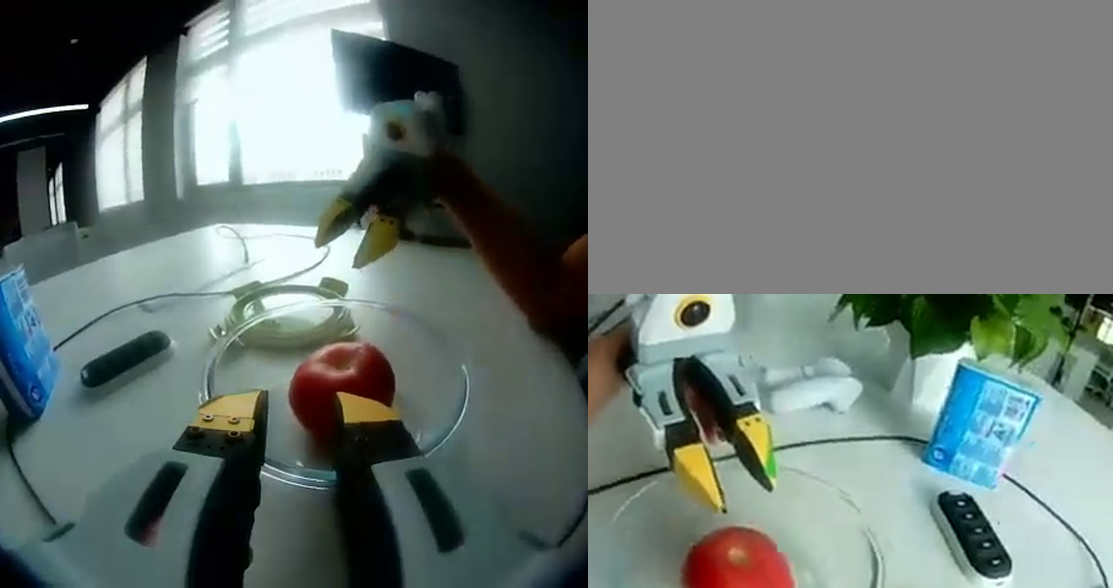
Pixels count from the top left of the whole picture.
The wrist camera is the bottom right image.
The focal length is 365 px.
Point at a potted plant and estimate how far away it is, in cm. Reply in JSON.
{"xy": [947, 298], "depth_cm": 44.5}
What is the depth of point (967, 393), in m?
0.387
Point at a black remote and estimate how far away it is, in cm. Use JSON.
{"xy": [972, 535], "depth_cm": 33.7}
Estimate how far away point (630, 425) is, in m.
0.359
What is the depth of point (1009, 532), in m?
0.382
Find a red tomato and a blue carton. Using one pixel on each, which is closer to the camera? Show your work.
Red tomato: at (736, 578), depth ≈ 18.6 cm
Blue carton: at (981, 422), depth ≈ 39.9 cm
Compare the depths: 18.6 < 39.9
Closer: red tomato
